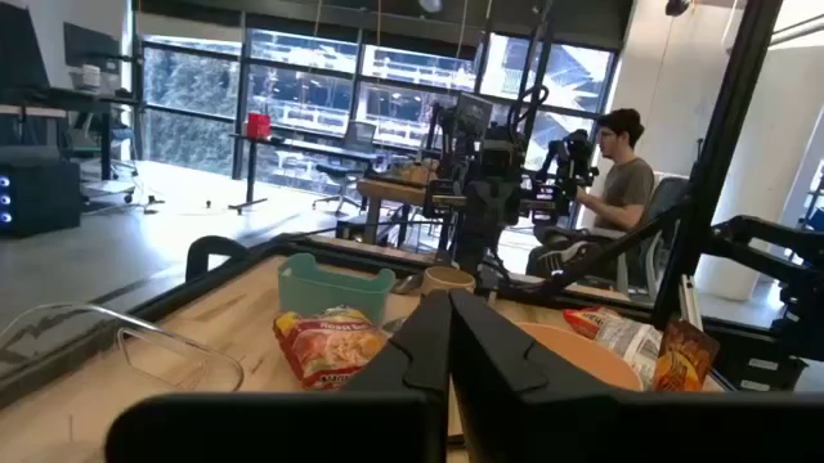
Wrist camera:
Operator: how far left or right do the fingers have to go to be in line with the red-and-yellow noodle packet @ 330,341
Answer in cm. Round it. Say it as you would aloud.
Robot: ten centimetres left
Operator: From the tips of the fingers, how far forward along the approach axis is the red-and-yellow noodle packet @ 330,341, in cm? Round it. Say it as you would aloud.
Robot: twenty-six centimetres
Operator: Which one, up or down in the camera frame, makes the tool point straight at the red-and-yellow noodle packet @ 330,341?
Robot: down
